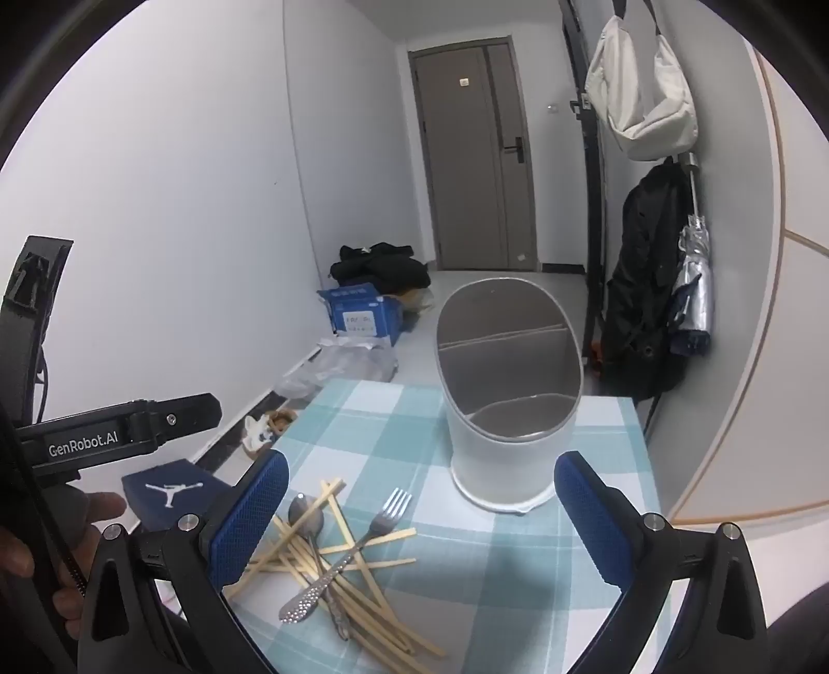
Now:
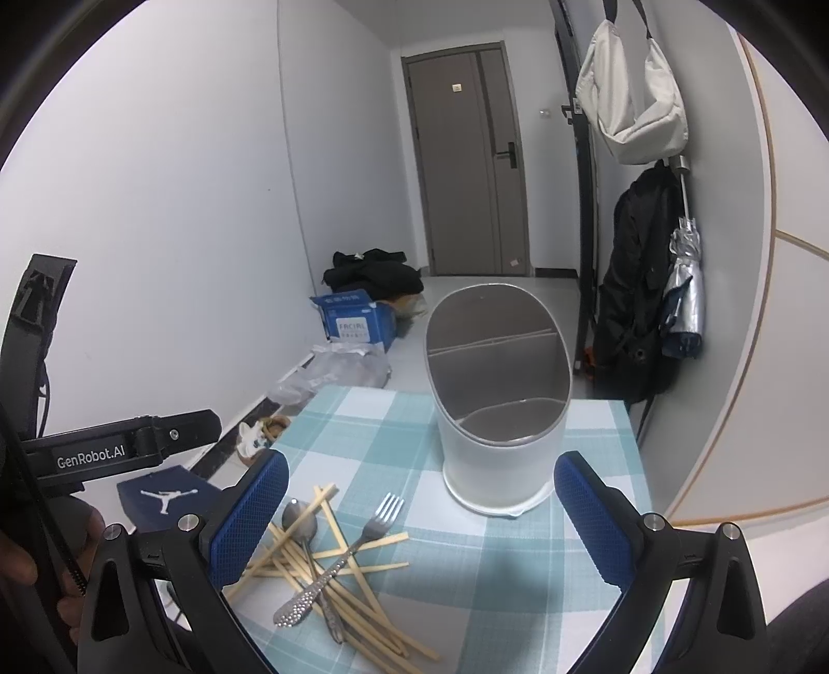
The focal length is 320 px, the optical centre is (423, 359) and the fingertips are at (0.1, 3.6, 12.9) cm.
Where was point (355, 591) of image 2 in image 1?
[362, 587]
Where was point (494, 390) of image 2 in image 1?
[505, 384]
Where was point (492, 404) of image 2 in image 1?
[503, 399]
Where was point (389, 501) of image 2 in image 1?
[397, 495]
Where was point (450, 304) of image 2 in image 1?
[460, 298]
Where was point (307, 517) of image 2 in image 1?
[314, 512]
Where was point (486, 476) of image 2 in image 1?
[495, 471]
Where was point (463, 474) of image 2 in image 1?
[472, 469]
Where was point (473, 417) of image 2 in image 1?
[483, 411]
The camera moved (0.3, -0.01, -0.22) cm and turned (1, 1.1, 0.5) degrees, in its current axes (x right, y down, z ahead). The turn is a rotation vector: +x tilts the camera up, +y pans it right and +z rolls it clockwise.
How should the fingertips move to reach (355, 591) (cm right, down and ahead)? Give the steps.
Same point in image 1: (362, 587)
Lens distortion: too large to triangulate
Depth ≈ 20.6 cm
Right of the camera ≈ -5.5 cm
Down from the camera ≈ 18.8 cm
Offset = (right, down, depth) - fingertips = (-5.5, 18.8, 20.6) - (0.1, 3.6, 12.9) = (-5.6, 15.2, 7.7) cm
Between the fingers? no
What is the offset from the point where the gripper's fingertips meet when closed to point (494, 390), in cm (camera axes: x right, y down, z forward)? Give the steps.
Same point in image 1: (505, 384)
Lens distortion: small
Corrected for the turn = (505, 384) rotated by (-1, -1.1, -0.5) degrees = (499, 389)
Parallax in x = 499 - 494 = 5 px, too small to triangulate
Depth ≈ 26.1 cm
Right of the camera = (x - centre x) * depth / focal length = (494 - 423) * 26.1 / 320 = 5.8 cm
Down from the camera = (y - centre y) * depth / focal length = (390 - 359) * 26.1 / 320 = 2.5 cm
Offset = (right, down, depth) - fingertips = (5.8, 2.5, 26.1) - (0.1, 3.6, 12.9) = (5.7, -1.1, 13.2) cm
Between the fingers? no
